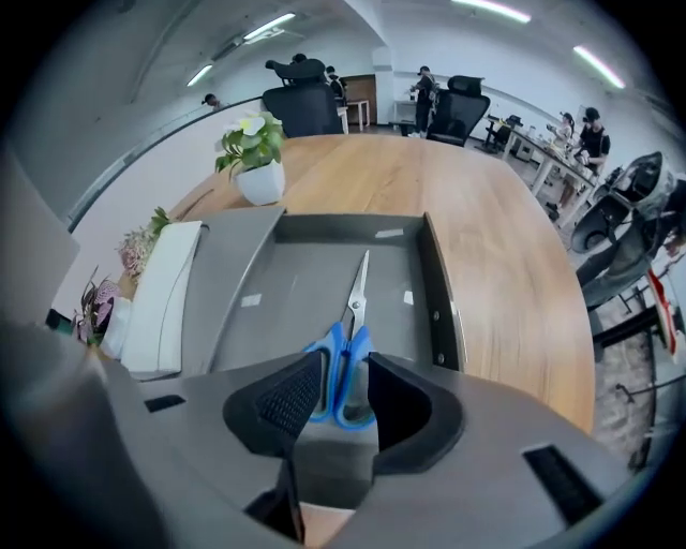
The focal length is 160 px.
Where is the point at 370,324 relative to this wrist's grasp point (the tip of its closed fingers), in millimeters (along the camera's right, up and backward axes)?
(29, 11, -25)

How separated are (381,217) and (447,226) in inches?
4.06

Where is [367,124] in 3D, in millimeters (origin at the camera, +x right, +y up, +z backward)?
(568, 3731, -3195)

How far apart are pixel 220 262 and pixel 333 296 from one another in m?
0.11

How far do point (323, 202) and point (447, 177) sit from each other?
0.806 feet

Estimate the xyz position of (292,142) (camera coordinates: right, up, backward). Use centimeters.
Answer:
(-19.7, 49.8, -49.8)

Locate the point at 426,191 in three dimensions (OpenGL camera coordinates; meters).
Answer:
(0.133, 0.135, -0.231)

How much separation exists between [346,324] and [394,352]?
45mm

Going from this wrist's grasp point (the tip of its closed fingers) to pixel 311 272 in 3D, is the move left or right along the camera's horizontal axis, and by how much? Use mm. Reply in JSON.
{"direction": "left", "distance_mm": 26}

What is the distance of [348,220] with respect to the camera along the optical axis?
160mm

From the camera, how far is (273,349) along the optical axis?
125 mm

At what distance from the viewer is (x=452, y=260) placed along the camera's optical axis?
0.524ft

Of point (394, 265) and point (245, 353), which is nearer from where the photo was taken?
point (245, 353)

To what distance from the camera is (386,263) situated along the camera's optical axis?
162 millimetres

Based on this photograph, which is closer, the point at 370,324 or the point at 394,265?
the point at 370,324

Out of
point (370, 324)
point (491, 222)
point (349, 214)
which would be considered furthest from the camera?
point (491, 222)

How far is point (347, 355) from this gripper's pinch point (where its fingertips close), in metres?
0.02

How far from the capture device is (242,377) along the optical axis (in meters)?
0.05

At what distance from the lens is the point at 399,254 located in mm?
166

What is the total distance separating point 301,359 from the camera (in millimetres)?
87

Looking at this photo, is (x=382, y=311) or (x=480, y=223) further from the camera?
(x=480, y=223)

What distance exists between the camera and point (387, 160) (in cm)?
30.6

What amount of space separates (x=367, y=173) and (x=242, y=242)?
255 millimetres

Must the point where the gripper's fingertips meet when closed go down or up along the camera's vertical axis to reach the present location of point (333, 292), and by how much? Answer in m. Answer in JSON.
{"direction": "up", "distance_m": 0.036}

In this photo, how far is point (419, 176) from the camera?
0.26m

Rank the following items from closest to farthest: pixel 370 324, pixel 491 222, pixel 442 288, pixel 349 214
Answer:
pixel 442 288 → pixel 370 324 → pixel 349 214 → pixel 491 222

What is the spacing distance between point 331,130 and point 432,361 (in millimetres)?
1161
